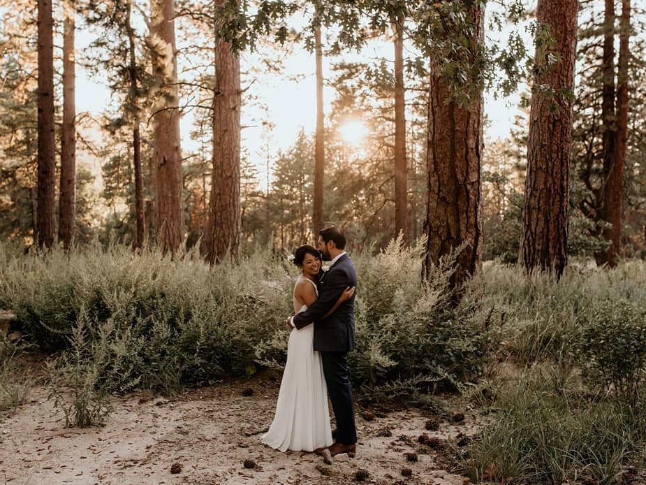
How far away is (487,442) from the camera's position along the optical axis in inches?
156

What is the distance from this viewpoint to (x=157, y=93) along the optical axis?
1173 cm

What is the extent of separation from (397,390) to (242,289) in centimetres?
256

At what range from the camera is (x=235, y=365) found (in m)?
6.25

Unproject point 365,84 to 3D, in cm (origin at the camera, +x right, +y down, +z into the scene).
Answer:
(157, -583, 1870)

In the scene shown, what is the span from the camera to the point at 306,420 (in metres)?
4.25

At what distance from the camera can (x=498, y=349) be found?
598 centimetres

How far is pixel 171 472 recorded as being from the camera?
12.5 ft

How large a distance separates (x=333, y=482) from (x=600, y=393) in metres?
2.95

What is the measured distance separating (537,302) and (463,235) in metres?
2.32

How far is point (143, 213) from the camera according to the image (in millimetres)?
19277

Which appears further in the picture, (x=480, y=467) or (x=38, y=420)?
(x=38, y=420)

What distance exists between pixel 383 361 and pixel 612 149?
16543 mm

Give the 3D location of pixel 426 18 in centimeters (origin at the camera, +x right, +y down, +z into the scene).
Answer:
(74, -161, 366)

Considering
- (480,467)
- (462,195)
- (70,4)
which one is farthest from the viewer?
(70,4)

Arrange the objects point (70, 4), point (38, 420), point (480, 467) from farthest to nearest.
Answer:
point (70, 4)
point (38, 420)
point (480, 467)

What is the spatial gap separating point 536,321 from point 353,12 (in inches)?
167

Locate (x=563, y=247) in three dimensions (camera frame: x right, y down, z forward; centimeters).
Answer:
(447, 9, 947)

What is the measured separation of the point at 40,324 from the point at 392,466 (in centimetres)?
593

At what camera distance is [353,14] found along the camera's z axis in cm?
406

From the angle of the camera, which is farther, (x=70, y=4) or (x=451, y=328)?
(x=70, y=4)

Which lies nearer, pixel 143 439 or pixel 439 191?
pixel 143 439

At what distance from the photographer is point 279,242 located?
53.8 metres
